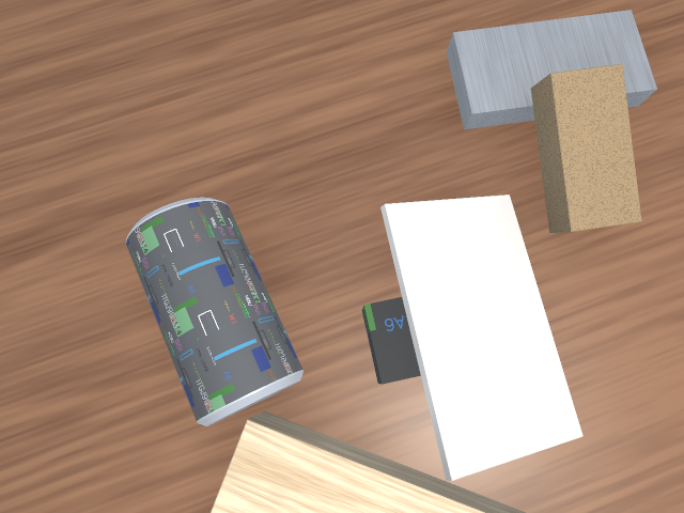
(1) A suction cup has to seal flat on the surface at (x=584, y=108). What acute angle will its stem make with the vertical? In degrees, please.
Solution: About 15 deg.
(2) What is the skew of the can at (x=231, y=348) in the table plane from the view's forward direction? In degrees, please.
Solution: About 27 deg.
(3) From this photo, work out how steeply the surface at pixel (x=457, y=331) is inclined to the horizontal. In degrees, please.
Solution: About 20 deg.
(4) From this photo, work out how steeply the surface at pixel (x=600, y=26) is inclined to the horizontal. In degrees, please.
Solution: About 0 deg.
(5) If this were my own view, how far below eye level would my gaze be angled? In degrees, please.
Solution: About 77 deg.
